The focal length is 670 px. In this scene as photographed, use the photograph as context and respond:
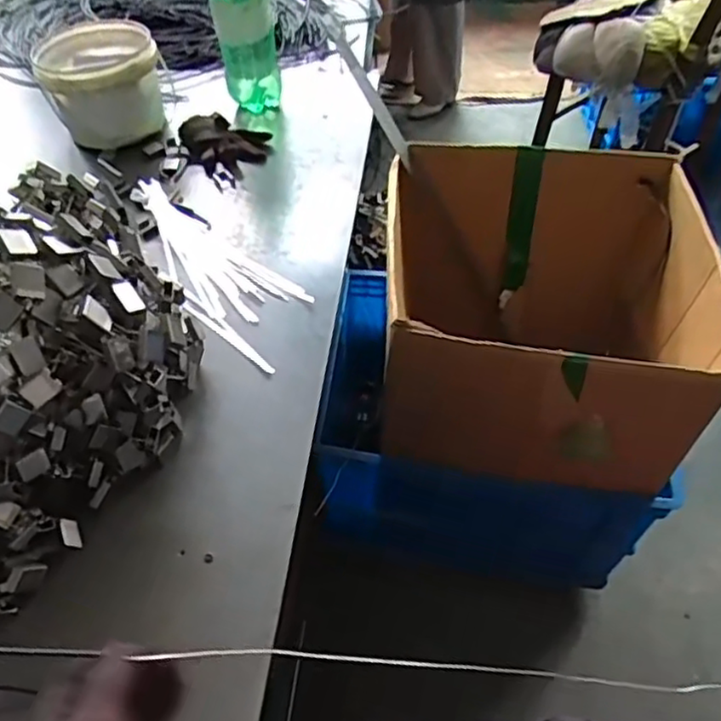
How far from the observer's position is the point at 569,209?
1.286 m

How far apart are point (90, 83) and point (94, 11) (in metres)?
0.519

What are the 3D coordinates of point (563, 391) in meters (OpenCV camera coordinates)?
(0.284, 0.047, 0.941)

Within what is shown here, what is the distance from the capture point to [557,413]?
0.983m

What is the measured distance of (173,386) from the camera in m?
0.840

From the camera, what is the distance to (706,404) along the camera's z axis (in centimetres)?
91.4

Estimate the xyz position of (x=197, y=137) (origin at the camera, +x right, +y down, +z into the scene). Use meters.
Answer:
(-0.305, -0.411, 1.297)

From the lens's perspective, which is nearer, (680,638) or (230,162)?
(230,162)

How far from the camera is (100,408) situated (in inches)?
28.38

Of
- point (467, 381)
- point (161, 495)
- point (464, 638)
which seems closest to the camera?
point (161, 495)

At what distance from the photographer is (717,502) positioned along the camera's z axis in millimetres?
1673

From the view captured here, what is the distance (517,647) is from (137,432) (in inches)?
39.00

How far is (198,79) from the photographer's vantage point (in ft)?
4.979

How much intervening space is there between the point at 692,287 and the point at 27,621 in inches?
44.39

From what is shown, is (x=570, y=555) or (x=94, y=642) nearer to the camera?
(x=94, y=642)

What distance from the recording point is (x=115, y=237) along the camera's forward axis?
847mm

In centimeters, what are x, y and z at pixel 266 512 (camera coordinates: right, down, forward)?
(-10.6, 17.1, 73.2)

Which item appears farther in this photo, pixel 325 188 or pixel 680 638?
pixel 680 638

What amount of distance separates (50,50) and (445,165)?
2.653 feet

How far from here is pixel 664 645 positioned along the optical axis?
1370mm

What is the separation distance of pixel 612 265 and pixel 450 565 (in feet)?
2.201

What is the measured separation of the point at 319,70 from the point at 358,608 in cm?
116.4

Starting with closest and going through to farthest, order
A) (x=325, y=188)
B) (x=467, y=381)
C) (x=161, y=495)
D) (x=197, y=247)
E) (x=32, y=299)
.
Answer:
1. (x=32, y=299)
2. (x=161, y=495)
3. (x=467, y=381)
4. (x=197, y=247)
5. (x=325, y=188)
